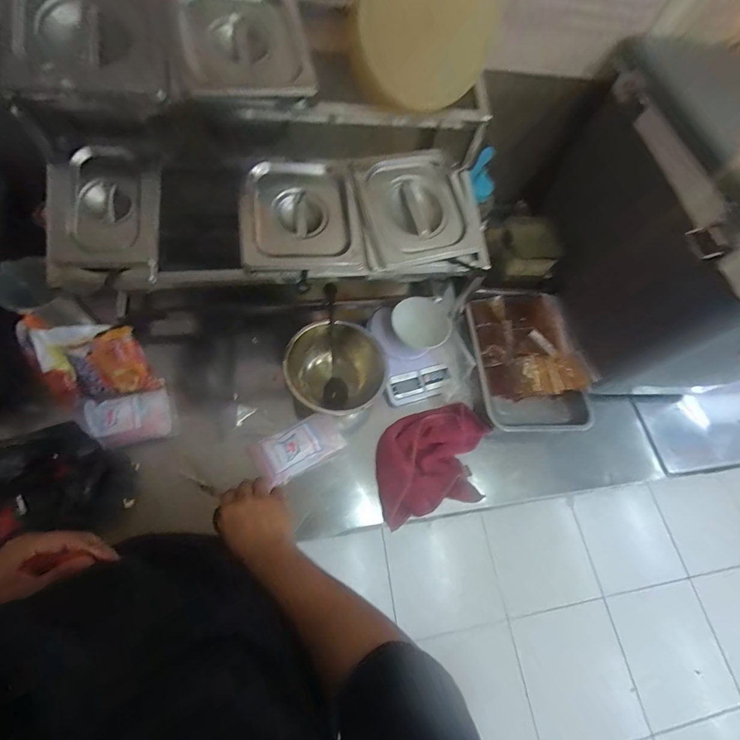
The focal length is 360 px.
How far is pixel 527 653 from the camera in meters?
1.312

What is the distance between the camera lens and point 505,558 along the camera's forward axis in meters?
1.425

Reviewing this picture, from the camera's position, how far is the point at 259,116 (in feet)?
1.510

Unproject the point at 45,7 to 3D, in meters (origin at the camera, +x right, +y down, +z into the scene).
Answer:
(-0.346, -0.387, 0.390)

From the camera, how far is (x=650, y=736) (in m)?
1.202

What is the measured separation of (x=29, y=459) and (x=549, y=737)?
170.8 centimetres

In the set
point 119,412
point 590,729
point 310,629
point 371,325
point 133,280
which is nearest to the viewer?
point 310,629

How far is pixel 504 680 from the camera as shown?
1.247 m

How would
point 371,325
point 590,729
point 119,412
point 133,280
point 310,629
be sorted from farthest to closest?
point 590,729
point 371,325
point 119,412
point 133,280
point 310,629

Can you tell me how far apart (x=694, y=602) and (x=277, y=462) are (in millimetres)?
1742

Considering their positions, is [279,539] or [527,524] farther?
[527,524]

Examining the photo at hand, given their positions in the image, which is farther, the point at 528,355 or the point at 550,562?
the point at 550,562

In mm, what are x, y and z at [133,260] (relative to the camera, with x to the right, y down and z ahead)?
(-294, -136, 453)

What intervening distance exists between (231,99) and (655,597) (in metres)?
1.970

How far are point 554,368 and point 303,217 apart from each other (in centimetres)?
52.8

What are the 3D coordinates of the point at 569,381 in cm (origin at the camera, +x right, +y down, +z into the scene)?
(37.6, 2.1, 68.6)

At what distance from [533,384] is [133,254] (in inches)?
26.37

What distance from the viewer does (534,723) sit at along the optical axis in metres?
1.209

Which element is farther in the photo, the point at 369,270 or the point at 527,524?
the point at 527,524

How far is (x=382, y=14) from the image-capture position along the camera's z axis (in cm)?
43.6

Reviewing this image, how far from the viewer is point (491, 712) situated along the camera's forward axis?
1182mm

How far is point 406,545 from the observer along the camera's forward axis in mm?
1479

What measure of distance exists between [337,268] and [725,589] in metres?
2.054
